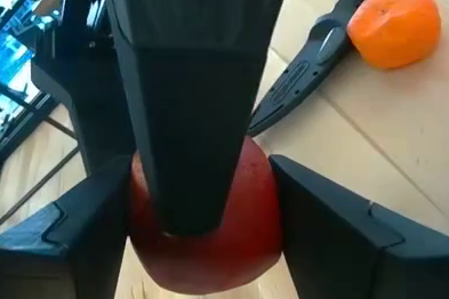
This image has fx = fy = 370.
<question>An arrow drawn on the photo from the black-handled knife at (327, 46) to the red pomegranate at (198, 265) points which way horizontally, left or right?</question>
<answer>Left.</answer>
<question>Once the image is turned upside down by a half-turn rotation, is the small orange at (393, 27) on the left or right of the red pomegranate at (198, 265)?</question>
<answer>Left.</answer>
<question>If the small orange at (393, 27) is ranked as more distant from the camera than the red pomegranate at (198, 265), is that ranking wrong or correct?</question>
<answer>Correct.</answer>
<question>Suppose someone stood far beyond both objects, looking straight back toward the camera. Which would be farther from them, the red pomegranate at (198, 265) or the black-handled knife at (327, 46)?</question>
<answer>The red pomegranate.</answer>
